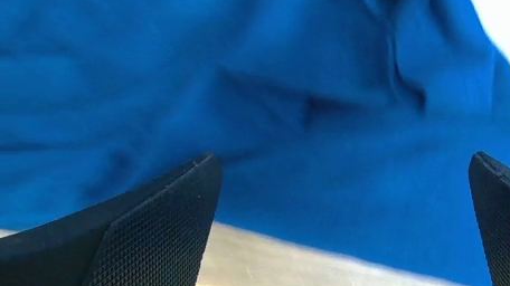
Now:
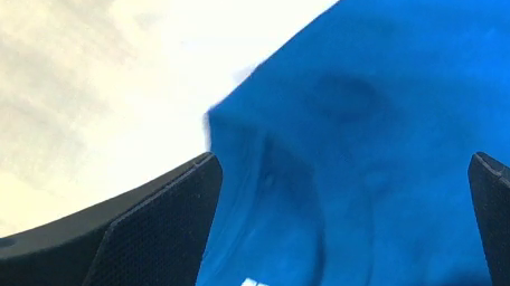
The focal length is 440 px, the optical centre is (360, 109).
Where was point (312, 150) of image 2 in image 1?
out of view
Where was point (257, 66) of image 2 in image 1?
out of view
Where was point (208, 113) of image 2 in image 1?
out of view
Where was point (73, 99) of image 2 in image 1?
out of view
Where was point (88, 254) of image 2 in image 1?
on the gripper
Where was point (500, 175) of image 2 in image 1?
on the gripper
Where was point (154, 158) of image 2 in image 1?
out of view
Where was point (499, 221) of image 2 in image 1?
on the gripper
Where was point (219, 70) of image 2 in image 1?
out of view
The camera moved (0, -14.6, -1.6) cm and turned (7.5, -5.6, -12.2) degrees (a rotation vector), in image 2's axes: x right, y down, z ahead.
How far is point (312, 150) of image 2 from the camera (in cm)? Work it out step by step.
Match in image 1: out of view, so can't triangulate
Depth ≈ 19.4 cm
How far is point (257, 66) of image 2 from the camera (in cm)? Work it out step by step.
Match in image 1: out of view, so can't triangulate
Depth ≈ 19.1 cm
